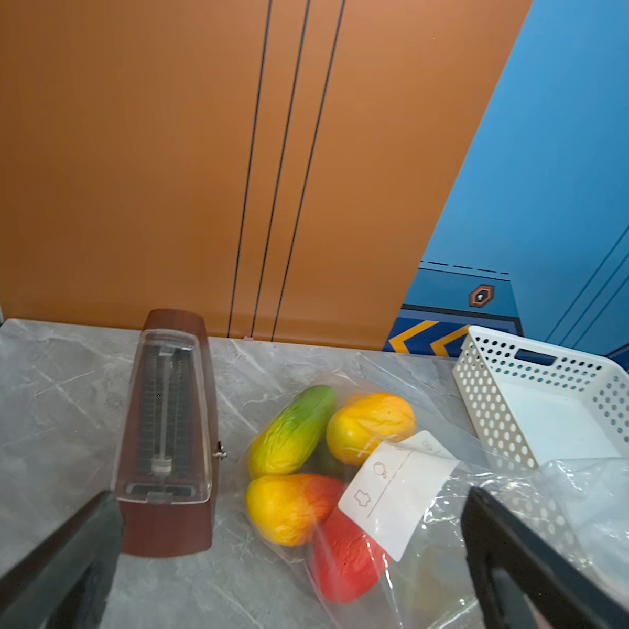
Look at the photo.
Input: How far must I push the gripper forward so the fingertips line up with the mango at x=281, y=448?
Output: Around 18.7 cm forward.
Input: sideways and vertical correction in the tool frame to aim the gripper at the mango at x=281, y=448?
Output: Shift 1.2 cm left and 18.2 cm down.
